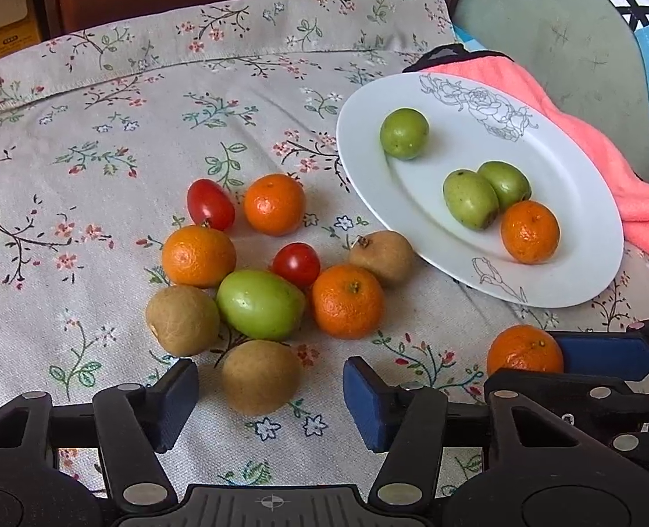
(1) What distance is there between the point at (252, 474) and the point at (481, 282)?
a) 0.133m
b) 0.204m
Solution: a
(2) the point at (481, 282) vs the point at (252, 474), which is further away
a) the point at (252, 474)
b) the point at (481, 282)
Solution: b
(3) The point at (582, 378) is how far from the camera?
a) 0.208m
b) 0.118m
Solution: b
